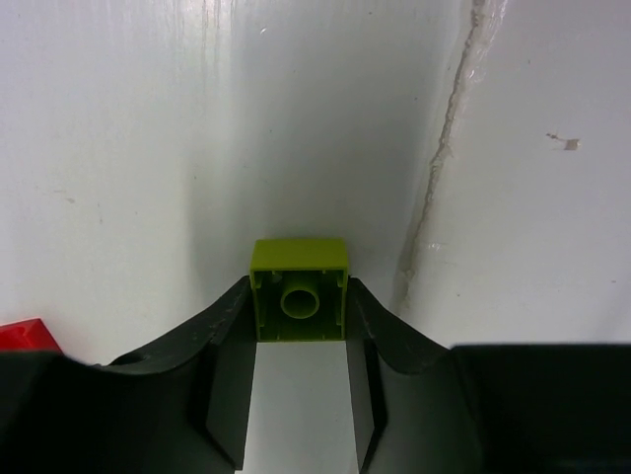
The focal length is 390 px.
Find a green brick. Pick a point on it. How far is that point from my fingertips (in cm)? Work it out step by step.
Where the fingertips would meet: pixel (301, 285), depth: about 14.9 cm
Green brick: pixel (299, 276), depth: about 12.9 cm
Forward = object depth - fingertip depth = 12.9 - 14.9 = -2.0 cm
Right of the fingertips: about 0.0 cm
Down from the fingertips: about -0.6 cm
Straight-line distance = sqrt(forward^2 + right^2 + down^2) = sqrt((-2.0)^2 + 0.0^2 + (-0.6)^2) = 2.1 cm
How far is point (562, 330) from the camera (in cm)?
17.1
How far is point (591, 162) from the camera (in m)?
0.135
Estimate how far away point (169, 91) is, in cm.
11.6
